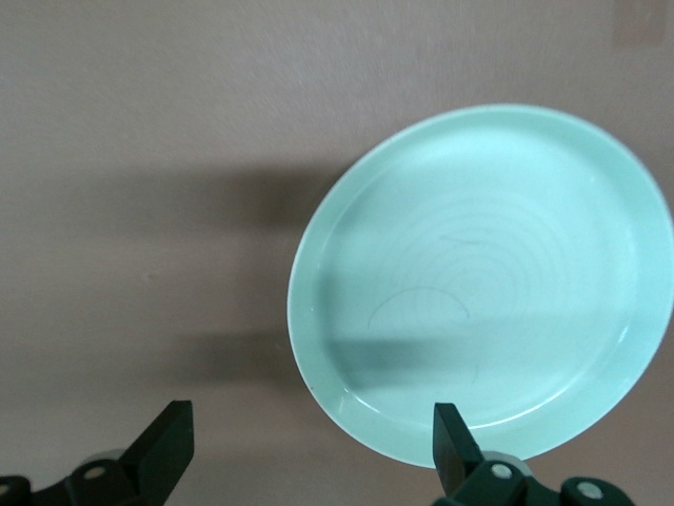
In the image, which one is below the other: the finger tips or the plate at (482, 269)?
the finger tips
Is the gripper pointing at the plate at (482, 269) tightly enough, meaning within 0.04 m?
nope
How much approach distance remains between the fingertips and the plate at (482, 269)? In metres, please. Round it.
approximately 0.04 m
